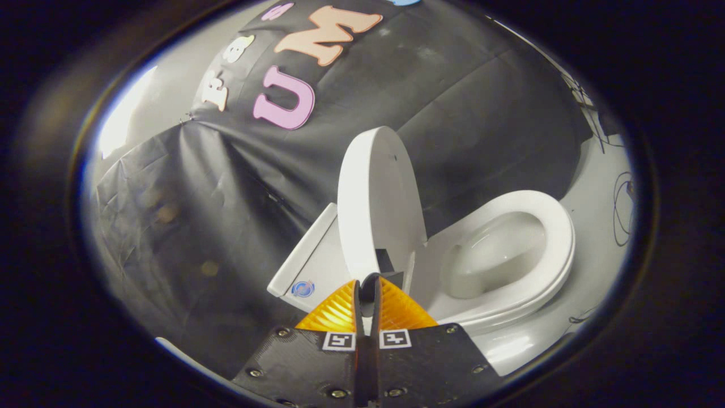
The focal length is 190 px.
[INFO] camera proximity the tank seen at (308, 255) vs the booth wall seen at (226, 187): The tank
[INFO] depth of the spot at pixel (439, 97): 0.456 m
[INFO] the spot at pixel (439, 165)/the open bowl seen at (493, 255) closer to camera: The open bowl seen at (493, 255)
